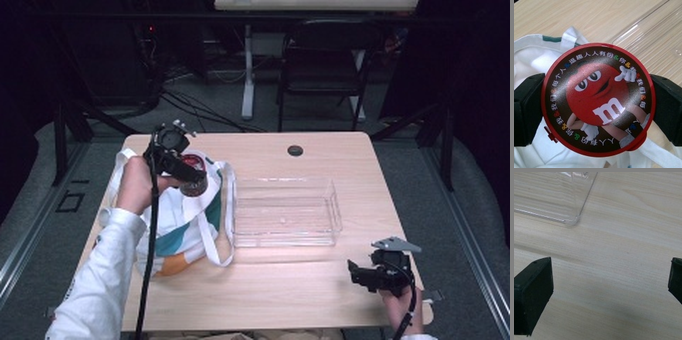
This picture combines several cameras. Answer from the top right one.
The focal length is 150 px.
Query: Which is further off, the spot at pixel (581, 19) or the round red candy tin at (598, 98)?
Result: spot at pixel (581, 19)
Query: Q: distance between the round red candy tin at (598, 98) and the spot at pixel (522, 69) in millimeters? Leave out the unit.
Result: 257
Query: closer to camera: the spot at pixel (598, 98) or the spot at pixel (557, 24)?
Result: spot at pixel (598, 98)
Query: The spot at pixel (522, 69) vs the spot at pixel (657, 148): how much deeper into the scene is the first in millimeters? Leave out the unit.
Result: 91
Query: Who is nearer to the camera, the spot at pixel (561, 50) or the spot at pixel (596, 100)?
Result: spot at pixel (596, 100)
